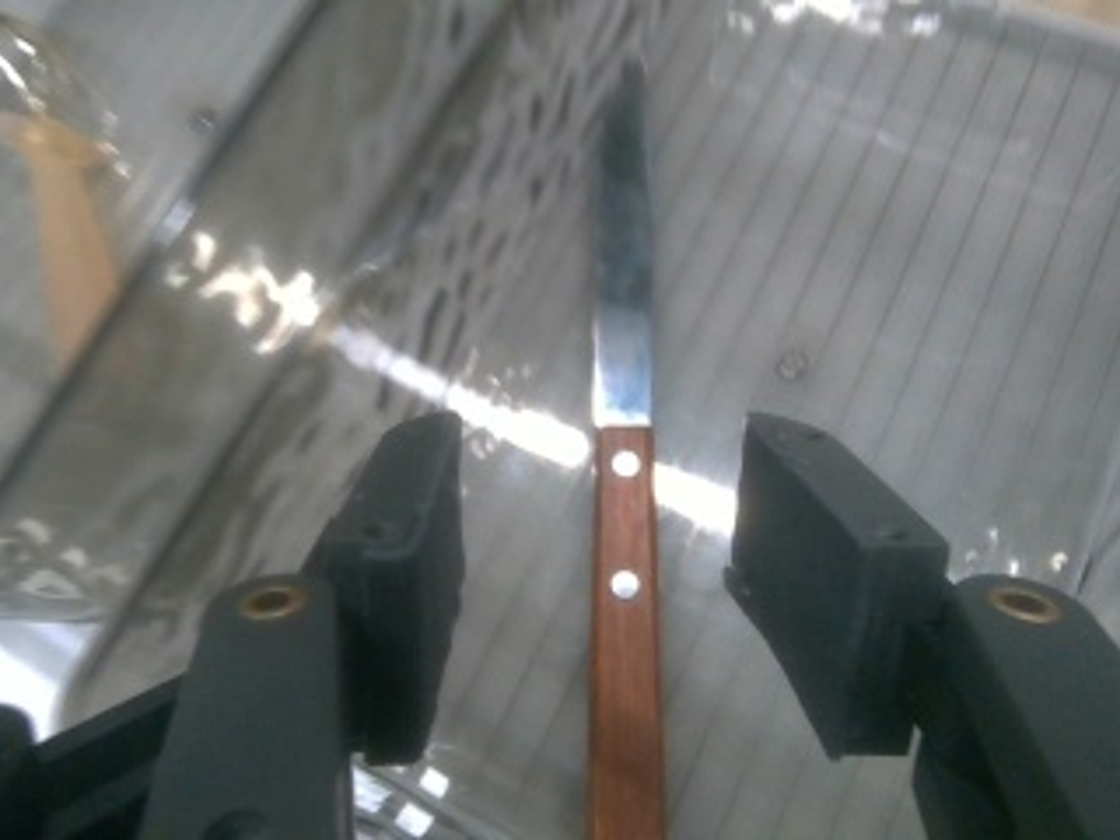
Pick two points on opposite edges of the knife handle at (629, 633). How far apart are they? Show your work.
Real size ~ 1.3 cm
Endpoints: (593, 633), (656, 633)
Size in pixels = 656 - 593 = 63 px
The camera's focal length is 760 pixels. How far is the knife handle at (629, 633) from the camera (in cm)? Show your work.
Distance = focal length * real size / size in pixels = 760 * 1.3 / 63 = 15.7 cm
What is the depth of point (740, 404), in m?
0.18
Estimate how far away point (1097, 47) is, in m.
0.20
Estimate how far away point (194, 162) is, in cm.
22.4
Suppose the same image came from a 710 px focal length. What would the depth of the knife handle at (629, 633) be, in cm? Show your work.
Distance = focal length * real size / size in pixels = 710 * 1.3 / 63 = 14.7 cm
